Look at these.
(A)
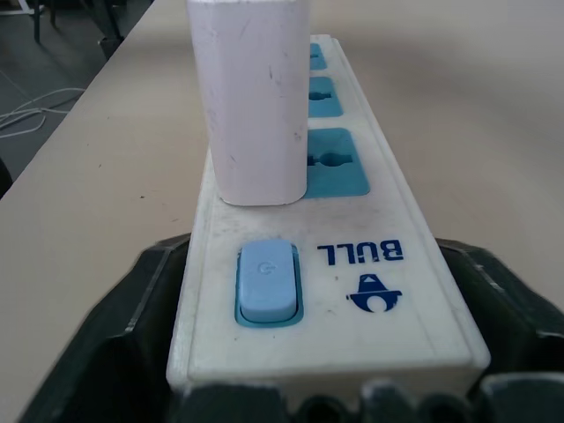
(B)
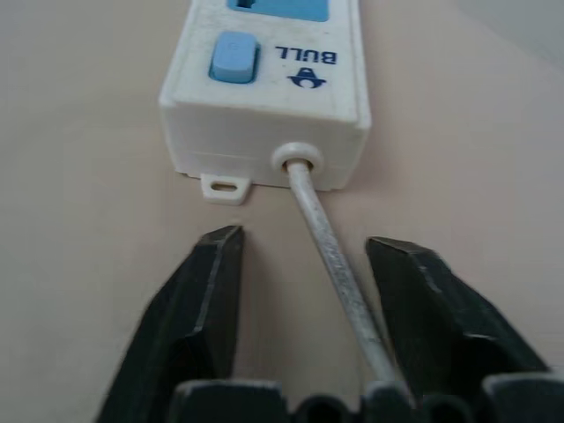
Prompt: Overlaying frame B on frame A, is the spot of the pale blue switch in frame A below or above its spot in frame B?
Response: below

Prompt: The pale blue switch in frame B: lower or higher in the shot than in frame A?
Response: higher

